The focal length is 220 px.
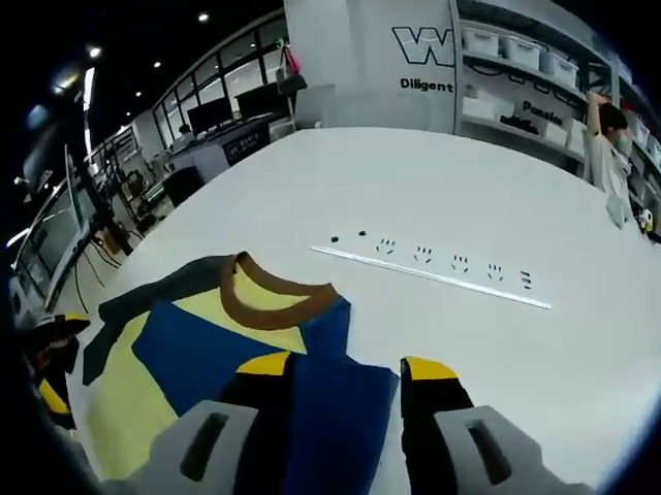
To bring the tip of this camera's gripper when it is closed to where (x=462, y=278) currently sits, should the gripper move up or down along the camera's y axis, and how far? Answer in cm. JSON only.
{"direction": "up", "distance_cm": 3.5}

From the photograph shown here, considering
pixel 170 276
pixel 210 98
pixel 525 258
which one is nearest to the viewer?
pixel 525 258

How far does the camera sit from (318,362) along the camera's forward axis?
152 mm

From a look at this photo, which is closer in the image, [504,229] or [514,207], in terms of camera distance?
[504,229]

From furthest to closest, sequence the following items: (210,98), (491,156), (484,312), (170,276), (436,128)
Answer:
(210,98), (436,128), (491,156), (170,276), (484,312)

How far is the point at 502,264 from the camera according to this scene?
0.197 metres

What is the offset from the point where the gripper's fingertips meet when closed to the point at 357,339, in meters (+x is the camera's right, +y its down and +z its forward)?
(0.001, 0.011, 0.041)

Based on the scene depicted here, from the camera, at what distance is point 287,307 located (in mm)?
189

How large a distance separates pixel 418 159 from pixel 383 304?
365 mm

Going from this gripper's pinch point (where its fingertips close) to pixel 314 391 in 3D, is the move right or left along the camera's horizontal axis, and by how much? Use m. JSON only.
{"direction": "left", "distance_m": 0.032}

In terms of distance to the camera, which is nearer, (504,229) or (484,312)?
(484,312)

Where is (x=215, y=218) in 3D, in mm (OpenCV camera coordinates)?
(-236, -76, 351)

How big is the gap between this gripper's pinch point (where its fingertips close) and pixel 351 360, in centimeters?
3.6

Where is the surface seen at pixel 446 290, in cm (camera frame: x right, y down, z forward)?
(9.8, 3.0, 18.8)

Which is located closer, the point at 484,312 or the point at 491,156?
the point at 484,312

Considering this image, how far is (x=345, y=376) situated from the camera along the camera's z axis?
0.139 metres

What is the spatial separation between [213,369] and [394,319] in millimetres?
167

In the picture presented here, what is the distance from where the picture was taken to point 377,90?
1756mm

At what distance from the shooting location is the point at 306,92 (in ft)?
5.379

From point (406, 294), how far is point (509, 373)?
0.402 feet

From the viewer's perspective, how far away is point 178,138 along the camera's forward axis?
8.355 feet

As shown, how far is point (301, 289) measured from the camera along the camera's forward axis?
0.208 m

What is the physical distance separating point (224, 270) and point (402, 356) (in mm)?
214

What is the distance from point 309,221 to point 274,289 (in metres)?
0.120

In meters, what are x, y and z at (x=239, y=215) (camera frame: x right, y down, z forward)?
(-0.178, -0.076, 0.341)

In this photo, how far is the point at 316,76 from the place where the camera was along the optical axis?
1644 millimetres

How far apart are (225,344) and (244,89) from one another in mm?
4148
